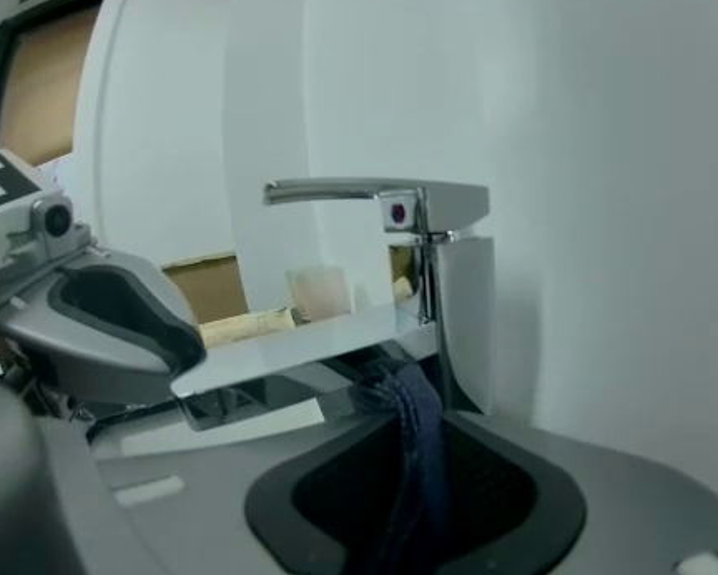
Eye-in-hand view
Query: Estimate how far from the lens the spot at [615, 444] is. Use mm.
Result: 82 mm
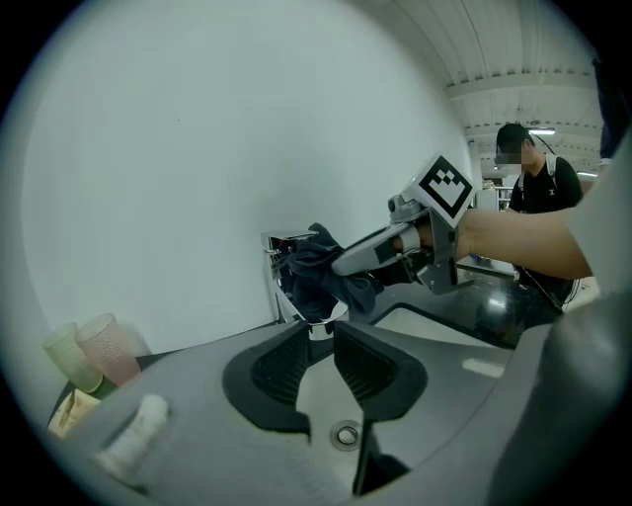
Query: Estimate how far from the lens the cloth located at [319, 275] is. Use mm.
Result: 181 mm
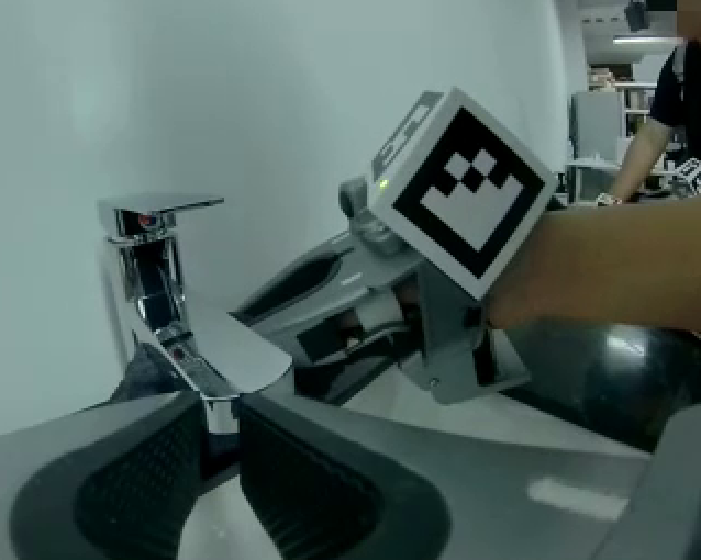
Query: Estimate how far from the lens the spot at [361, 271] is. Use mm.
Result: 176 mm
